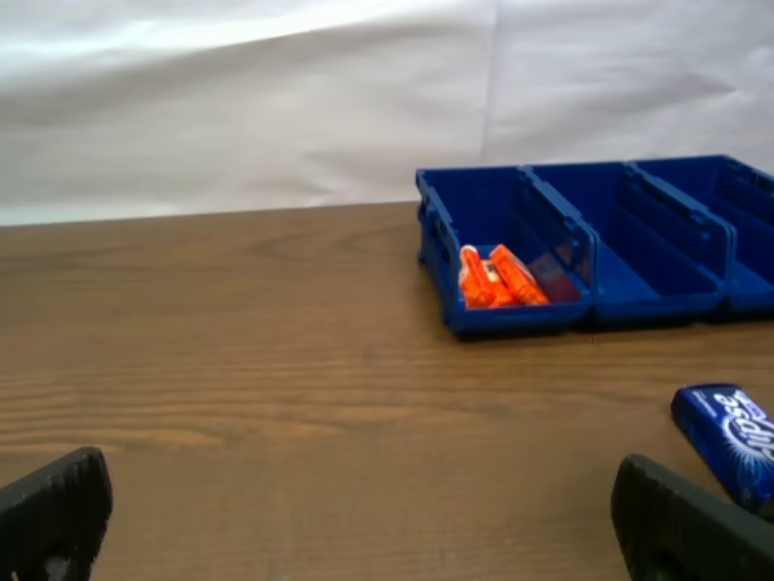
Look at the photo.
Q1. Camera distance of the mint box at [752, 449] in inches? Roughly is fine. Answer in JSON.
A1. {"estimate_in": 11}

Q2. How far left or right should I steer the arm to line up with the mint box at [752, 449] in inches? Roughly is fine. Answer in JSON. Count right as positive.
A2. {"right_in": 8}

